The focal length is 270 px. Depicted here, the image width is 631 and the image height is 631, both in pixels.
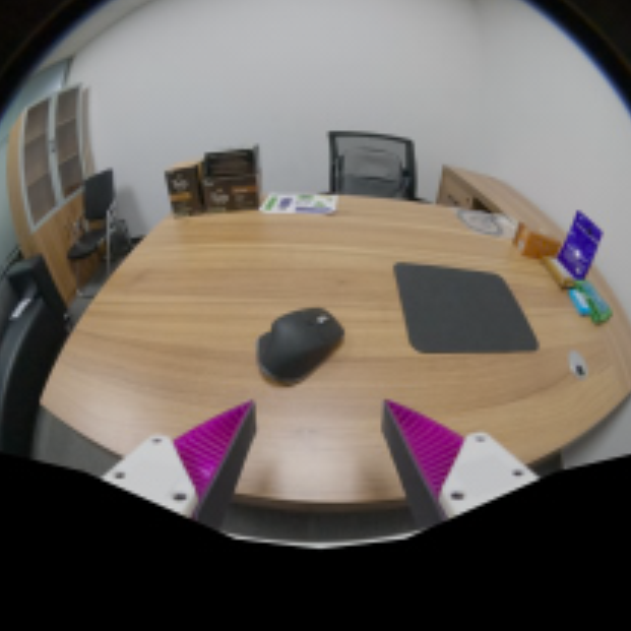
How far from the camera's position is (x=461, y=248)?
0.542 meters

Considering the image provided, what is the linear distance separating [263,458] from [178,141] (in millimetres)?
2103

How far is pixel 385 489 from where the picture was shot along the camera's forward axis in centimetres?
21.6

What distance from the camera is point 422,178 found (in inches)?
63.26

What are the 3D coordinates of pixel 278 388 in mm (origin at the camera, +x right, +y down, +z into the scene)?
(-43, 85, 302)

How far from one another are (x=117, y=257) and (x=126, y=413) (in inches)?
91.84

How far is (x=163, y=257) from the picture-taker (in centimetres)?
50.1

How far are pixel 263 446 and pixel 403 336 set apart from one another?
233mm

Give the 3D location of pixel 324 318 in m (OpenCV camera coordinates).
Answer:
(0.011, 0.004, 0.336)

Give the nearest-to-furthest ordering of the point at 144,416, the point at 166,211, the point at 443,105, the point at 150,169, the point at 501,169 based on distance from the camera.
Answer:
the point at 144,416, the point at 443,105, the point at 501,169, the point at 150,169, the point at 166,211

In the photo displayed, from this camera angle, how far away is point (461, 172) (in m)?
1.184

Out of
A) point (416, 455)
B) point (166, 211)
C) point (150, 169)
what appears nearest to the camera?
point (416, 455)

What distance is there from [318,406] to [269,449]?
2.87 inches

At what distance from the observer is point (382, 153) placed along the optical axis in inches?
38.54

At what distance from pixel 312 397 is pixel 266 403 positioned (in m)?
0.052

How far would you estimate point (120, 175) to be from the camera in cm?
157.8

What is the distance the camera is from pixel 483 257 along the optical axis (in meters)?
0.518

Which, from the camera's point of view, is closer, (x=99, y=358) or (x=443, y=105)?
(x=99, y=358)

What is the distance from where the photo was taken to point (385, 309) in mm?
396

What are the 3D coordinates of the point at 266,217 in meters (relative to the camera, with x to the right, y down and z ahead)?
(-0.120, -0.238, 0.616)

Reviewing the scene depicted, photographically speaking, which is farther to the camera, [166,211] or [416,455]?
[166,211]

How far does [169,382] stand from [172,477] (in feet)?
0.865
